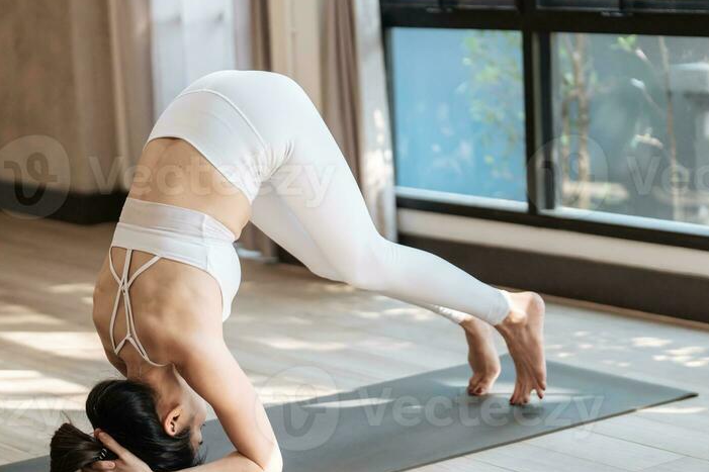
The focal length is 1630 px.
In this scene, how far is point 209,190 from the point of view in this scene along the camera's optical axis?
11.6 feet

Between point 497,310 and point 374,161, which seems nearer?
point 497,310

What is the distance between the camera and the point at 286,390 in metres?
4.32

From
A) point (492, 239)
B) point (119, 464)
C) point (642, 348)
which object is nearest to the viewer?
point (119, 464)

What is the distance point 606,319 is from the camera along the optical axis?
4.94m

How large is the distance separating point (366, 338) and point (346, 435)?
96 centimetres

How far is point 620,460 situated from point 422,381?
808 mm

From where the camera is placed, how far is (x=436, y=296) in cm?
381

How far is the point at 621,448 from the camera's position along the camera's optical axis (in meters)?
3.72

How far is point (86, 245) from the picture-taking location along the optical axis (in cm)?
645

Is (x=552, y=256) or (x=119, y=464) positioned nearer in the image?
(x=119, y=464)

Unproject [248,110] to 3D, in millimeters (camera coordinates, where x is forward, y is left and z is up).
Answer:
(3570, 232, 274)

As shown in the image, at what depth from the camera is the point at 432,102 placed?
225 inches

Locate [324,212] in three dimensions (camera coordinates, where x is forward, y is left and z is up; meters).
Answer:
(3.59, 0.07, 0.05)

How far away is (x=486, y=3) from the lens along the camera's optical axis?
5387mm

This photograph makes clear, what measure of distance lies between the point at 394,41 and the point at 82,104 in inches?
65.0

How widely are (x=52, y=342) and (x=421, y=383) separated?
125 centimetres

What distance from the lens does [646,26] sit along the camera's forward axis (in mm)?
4890

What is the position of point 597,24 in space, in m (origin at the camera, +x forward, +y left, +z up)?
(5.03, -0.75, 0.65)

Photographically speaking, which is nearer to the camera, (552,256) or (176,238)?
(176,238)

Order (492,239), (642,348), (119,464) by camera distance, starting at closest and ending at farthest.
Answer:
1. (119,464)
2. (642,348)
3. (492,239)

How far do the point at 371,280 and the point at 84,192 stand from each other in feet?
11.1

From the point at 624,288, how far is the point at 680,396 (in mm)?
998
